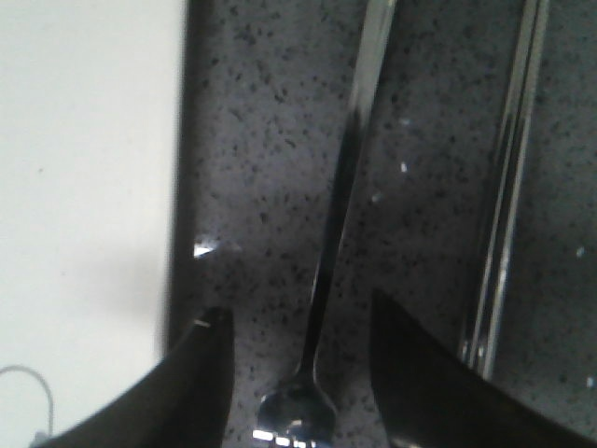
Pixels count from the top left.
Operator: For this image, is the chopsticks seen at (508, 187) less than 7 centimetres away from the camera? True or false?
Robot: false
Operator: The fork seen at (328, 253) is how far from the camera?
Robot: I'd say 15.0 centimetres.
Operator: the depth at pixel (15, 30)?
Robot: That's 14.3 centimetres.
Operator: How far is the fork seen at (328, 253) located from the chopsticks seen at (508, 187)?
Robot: Around 6.1 centimetres, point to point.
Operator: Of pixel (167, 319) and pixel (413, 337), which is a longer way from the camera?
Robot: It's pixel (167, 319).
